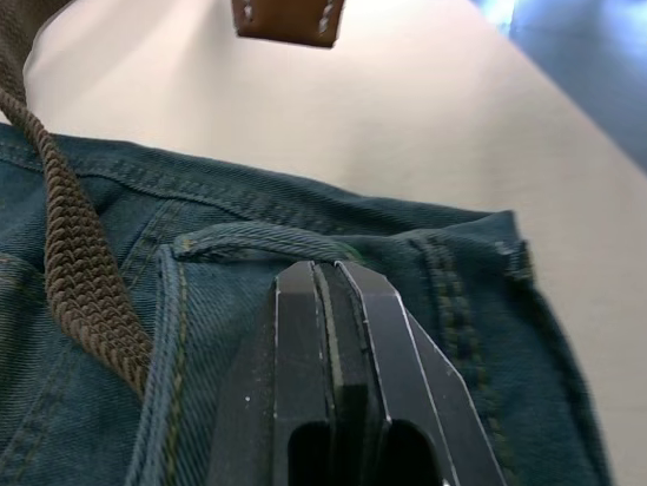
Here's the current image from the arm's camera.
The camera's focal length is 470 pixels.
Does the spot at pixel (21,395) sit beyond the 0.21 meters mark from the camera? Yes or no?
No

